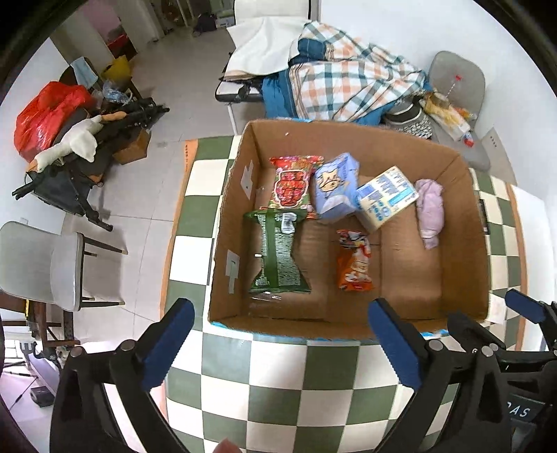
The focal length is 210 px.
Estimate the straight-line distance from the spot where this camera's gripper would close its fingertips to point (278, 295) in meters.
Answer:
0.158

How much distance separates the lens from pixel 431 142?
0.734 feet

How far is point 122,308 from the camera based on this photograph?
3.238 feet

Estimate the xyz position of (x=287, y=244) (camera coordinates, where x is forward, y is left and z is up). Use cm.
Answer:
(24.8, -0.8, -0.8)

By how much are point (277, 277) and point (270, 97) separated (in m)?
0.821

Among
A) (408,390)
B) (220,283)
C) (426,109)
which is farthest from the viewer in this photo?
(426,109)

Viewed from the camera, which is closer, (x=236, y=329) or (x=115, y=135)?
(x=236, y=329)

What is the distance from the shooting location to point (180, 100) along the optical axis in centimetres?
139.1

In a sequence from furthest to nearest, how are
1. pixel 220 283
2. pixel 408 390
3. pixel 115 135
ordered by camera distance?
pixel 115 135 → pixel 408 390 → pixel 220 283

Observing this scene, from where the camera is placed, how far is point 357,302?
0.896 ft

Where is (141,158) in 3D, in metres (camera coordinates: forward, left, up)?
(1.250, 1.024, 0.582)

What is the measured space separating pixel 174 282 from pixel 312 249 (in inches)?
8.72

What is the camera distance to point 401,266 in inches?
11.09

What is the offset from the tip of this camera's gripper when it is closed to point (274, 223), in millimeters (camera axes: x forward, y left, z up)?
(118, 7, 50)

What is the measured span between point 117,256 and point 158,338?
1410mm

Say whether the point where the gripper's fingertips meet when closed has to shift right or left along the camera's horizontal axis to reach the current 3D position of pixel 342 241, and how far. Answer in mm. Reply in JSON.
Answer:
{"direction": "right", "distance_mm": 76}

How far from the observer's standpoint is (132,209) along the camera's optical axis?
45.10 inches

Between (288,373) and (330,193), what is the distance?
259 mm

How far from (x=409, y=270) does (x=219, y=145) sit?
1.296 ft

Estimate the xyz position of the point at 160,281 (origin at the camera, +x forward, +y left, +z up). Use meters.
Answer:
(1.010, 0.649, -0.241)

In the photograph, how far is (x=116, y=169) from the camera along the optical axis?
125.4 centimetres

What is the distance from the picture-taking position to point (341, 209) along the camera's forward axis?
25.4 centimetres

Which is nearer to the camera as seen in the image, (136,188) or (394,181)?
(394,181)

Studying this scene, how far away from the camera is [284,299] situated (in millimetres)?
280

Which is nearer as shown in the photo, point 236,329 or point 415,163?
point 236,329

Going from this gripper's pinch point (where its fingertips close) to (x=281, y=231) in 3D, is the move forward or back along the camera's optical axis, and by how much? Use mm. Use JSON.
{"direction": "forward", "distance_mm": 119}

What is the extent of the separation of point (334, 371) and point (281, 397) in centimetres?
8.7
